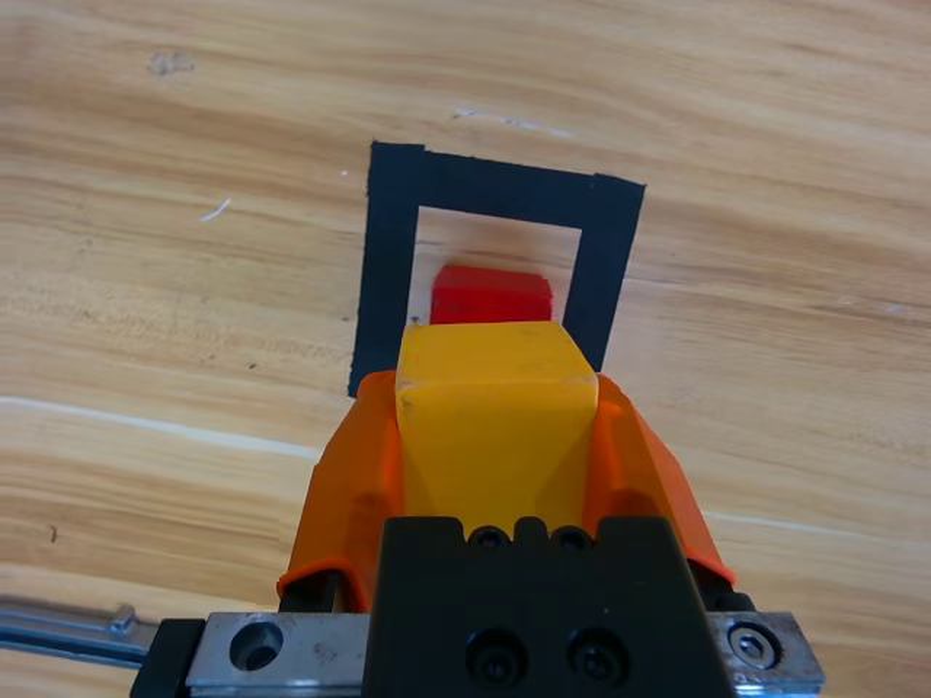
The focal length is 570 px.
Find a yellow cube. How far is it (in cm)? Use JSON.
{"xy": [495, 422], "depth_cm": 11.9}
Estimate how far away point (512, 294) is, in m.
0.193
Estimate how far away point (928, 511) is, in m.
0.246
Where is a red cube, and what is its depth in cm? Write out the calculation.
Position in the image: (492, 295)
Opposite edges: (432, 294), (552, 294)
Apparent span = 552 - 432 = 120 px
Physical span ≈ 4.3 cm
Depth = focal length * physical span / apparent span = 570 * 4.3 / 120 = 20.4 cm
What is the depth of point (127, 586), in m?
0.282
